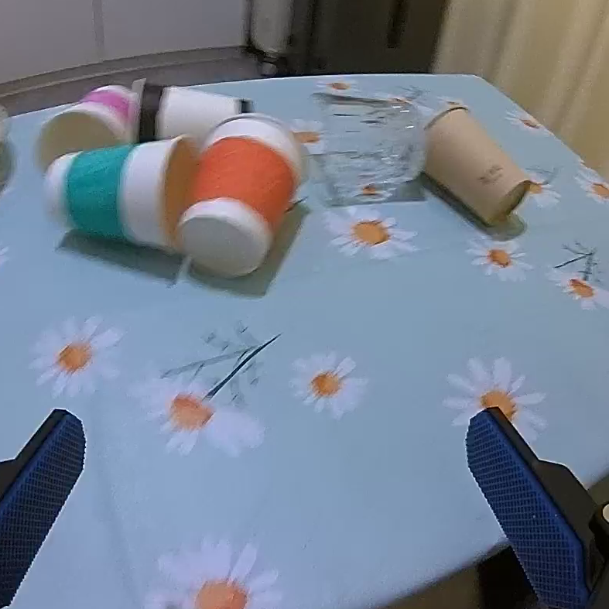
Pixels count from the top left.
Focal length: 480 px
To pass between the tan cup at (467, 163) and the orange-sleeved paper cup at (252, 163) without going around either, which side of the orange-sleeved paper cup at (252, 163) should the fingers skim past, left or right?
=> Right.
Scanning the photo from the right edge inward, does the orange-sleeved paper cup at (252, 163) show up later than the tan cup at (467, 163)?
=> Yes.
